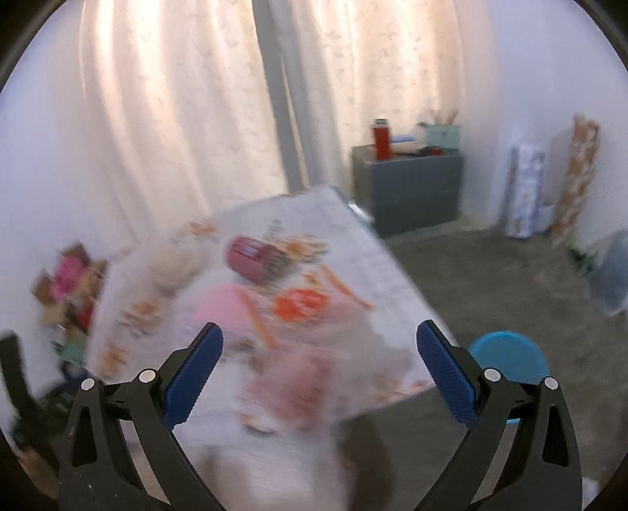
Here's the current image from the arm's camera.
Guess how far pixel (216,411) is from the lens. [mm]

around 204 mm

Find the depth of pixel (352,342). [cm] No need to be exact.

around 26 cm

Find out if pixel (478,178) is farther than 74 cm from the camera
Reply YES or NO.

YES

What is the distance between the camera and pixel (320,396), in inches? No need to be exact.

around 8 in

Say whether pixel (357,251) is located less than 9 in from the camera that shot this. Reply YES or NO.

NO

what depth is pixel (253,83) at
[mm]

around 844 mm

